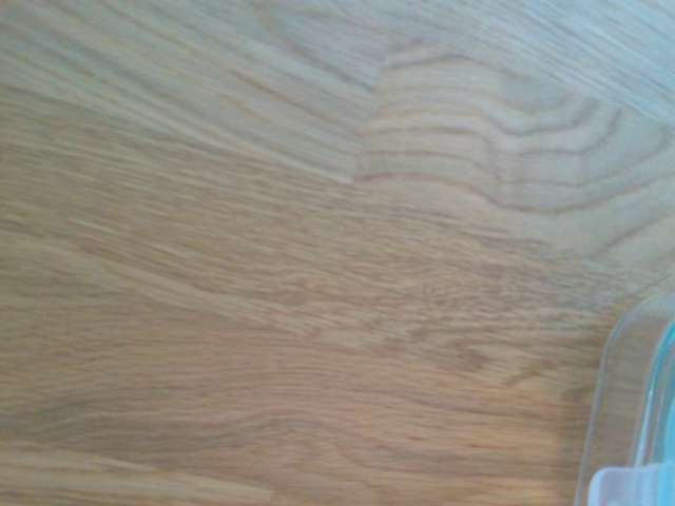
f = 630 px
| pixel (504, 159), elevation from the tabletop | 0 millimeters |
